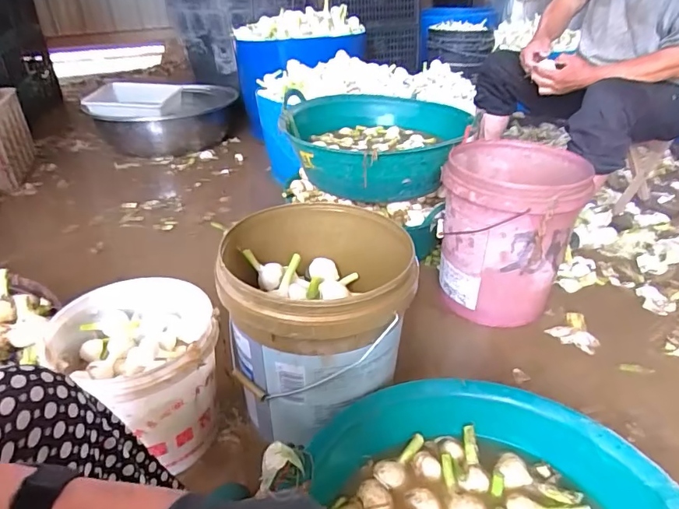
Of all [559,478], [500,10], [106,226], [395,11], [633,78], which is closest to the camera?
[559,478]

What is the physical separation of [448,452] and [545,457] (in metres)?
0.143

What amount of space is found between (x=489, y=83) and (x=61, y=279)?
1.367 meters

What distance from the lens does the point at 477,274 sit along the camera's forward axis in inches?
41.08

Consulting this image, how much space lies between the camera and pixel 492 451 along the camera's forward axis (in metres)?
0.728

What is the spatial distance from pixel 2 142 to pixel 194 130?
2.306 feet

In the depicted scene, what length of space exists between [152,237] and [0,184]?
0.680 metres

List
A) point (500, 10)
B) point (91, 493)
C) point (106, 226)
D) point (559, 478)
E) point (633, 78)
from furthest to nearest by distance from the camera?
point (500, 10) → point (106, 226) → point (633, 78) → point (559, 478) → point (91, 493)

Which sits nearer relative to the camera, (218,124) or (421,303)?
(421,303)

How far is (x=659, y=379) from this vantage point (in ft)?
3.161

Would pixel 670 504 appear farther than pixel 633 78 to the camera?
No

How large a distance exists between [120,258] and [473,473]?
3.791ft

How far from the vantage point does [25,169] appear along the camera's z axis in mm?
1879

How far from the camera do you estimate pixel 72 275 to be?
4.535 feet

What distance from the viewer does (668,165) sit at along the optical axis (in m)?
1.781

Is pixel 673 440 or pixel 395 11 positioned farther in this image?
pixel 395 11

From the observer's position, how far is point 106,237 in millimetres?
1452

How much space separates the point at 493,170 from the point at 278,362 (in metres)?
0.734

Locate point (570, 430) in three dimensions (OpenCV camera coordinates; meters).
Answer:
(0.337, 0.257, 0.685)

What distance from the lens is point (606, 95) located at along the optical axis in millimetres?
1112

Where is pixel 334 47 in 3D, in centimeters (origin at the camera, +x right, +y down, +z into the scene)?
(-1.8, -75.4, 171.5)

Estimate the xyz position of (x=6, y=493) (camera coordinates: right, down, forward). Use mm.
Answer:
(-186, 133, 262)

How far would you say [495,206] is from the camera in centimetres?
92.0
